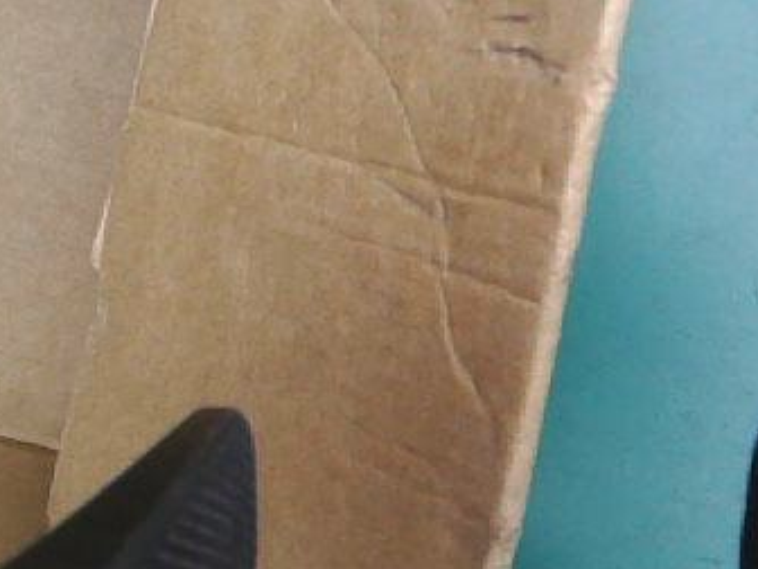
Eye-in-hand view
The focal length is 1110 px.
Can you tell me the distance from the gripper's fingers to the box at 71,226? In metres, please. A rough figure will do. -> The gap is 0.19 metres.
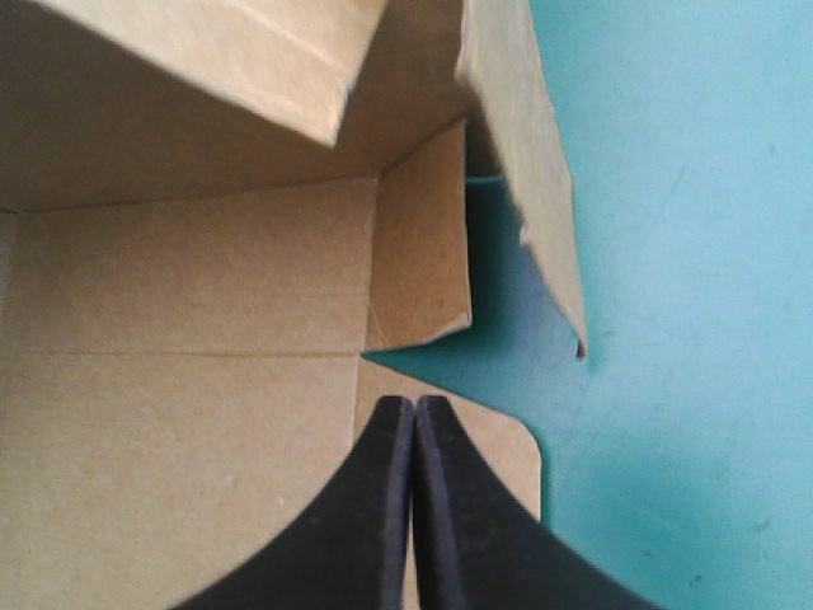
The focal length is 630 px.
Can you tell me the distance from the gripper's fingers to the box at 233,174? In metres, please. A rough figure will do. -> The gap is 0.25 metres.
